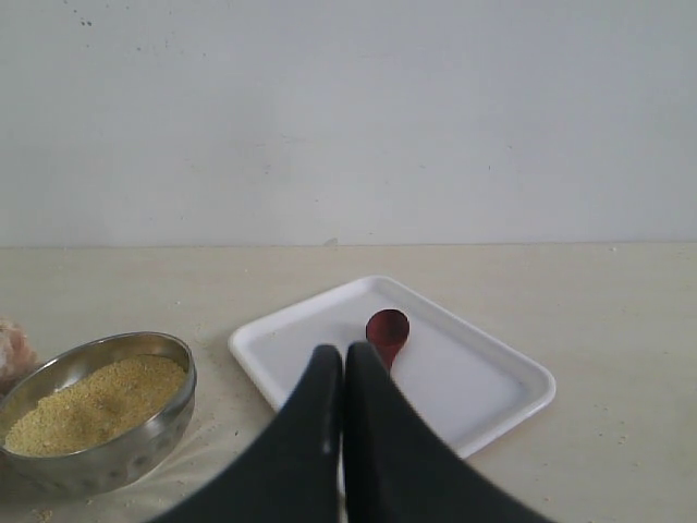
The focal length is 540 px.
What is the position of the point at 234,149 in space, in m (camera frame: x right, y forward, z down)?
(-0.146, 0.706, -0.117)

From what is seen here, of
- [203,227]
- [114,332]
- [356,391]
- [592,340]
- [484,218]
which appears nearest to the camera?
[356,391]

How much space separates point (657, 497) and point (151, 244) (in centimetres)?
69.5

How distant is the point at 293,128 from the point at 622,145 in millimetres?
379

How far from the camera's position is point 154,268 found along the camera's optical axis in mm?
739

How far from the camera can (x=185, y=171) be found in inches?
29.06

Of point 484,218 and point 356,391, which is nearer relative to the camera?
point 356,391

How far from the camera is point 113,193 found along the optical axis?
0.782m

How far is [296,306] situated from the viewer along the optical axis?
22.47 inches

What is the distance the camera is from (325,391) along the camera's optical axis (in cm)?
9.3

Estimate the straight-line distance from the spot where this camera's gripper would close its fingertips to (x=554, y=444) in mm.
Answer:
318

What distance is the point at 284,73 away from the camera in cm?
64.3

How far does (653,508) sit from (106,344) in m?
0.415

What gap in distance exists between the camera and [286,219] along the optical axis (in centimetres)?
73.7

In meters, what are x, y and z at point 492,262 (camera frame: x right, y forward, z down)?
(0.174, 0.638, 0.027)

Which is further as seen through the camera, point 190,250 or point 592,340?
point 190,250

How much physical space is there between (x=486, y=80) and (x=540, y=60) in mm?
58

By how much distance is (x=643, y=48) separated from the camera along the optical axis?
545 mm

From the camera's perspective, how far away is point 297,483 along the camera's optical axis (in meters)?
0.067

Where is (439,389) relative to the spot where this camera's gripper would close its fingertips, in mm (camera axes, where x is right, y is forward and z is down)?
(77, 323, 92)

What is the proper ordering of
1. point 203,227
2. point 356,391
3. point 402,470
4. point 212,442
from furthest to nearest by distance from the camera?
1. point 203,227
2. point 212,442
3. point 356,391
4. point 402,470

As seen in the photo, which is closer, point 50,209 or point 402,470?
point 402,470

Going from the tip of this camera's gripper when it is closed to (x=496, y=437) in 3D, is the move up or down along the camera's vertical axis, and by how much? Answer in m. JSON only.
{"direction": "down", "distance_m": 0.108}

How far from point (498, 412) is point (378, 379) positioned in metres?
0.350

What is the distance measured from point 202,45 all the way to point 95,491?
1.616ft

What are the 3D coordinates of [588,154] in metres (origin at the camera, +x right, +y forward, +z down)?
(0.272, 0.606, -0.095)

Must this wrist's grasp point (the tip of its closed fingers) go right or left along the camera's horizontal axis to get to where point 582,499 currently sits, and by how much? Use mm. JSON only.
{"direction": "right", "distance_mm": 147}
